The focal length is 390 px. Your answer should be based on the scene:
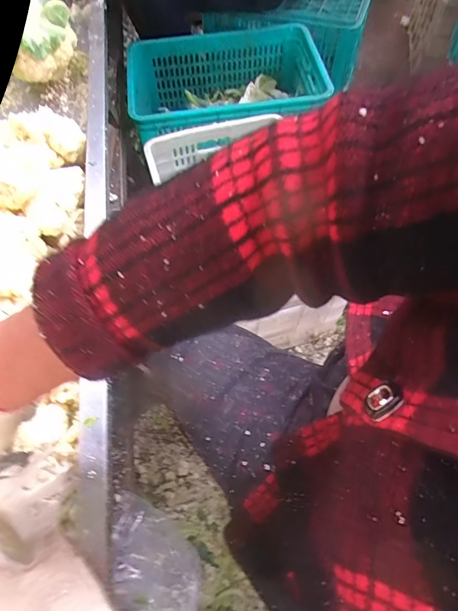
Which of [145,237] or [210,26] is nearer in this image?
[145,237]

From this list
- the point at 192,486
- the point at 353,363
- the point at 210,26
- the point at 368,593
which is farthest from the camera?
the point at 210,26

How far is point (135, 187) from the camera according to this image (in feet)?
4.019

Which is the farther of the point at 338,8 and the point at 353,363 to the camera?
the point at 338,8

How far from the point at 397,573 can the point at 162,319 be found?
17.4cm

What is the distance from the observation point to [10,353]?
252mm

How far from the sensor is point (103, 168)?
65.0cm

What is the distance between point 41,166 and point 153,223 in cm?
54.5

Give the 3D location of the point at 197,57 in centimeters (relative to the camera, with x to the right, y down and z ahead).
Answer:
(-9.6, -76.4, 120.8)

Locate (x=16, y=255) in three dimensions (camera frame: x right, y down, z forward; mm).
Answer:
(-292, -69, 539)

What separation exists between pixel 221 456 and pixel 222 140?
2.776 ft

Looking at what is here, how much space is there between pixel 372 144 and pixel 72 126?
26.76 inches

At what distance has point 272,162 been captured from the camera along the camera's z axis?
0.602 feet

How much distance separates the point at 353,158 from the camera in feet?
0.547

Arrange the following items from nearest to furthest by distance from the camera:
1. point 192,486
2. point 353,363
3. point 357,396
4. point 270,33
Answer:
point 357,396
point 353,363
point 192,486
point 270,33

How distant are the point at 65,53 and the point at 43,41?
0.046m

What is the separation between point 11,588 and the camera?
1.088 feet

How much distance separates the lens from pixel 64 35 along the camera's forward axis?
2.655ft

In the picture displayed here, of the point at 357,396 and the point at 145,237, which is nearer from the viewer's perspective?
the point at 145,237

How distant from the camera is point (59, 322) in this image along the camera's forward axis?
0.221 m

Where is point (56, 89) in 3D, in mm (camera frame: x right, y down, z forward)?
(-378, -473, 858)

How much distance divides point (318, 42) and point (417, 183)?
1.368 meters

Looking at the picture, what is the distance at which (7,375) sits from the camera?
10.06 inches
